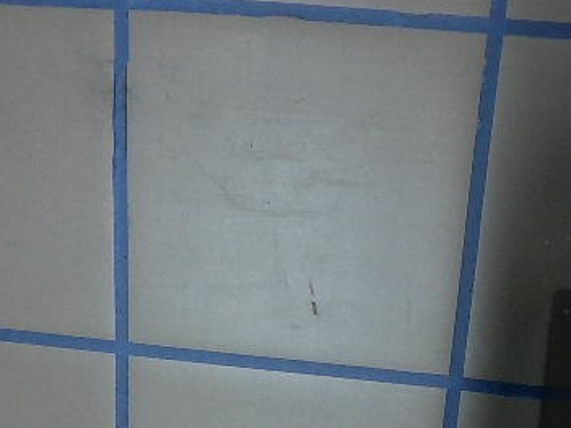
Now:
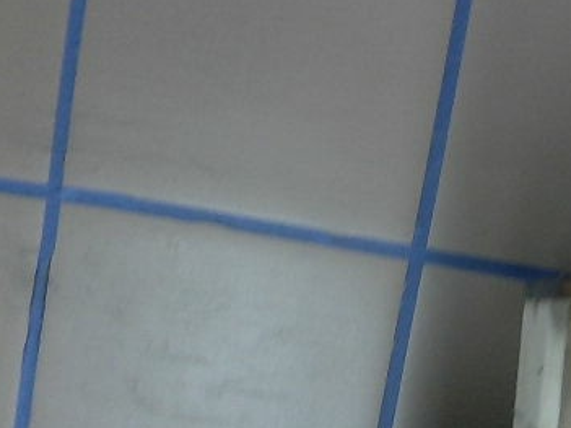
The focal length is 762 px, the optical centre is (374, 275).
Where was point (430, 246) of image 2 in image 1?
[508, 16]
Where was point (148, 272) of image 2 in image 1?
[225, 73]
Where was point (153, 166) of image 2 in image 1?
out of view
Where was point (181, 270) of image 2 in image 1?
[257, 67]
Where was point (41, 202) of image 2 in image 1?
[109, 13]
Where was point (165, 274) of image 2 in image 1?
[242, 72]
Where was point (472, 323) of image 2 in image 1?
[555, 89]
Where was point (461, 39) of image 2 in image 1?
out of view
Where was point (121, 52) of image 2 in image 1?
out of view
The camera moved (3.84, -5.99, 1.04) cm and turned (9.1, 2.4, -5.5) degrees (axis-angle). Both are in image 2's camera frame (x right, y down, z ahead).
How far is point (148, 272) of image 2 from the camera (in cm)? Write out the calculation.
Same point in image 1: (225, 73)
Lens distortion: small
Corrected for the turn = (225, 73) rotated by (-9.1, -2.4, 5.5) degrees = (211, 183)
Parallax in y = 183 - 272 = -89 px
Pixels from centre = 183 - 275 = -92 px
Depth = (focal length × move down - pixels from centre × move ahead) / parallax = (762 × (-5.99) - (-92) × 1.04) / (-89) = (-4564.38 - (-95.68)) / (-89) = -4468.7 / (-89) = 50.2 cm
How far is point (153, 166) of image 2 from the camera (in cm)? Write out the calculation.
Same point in image 1: out of view, so can't triangulate
Estimated depth ≈ 48.9 cm
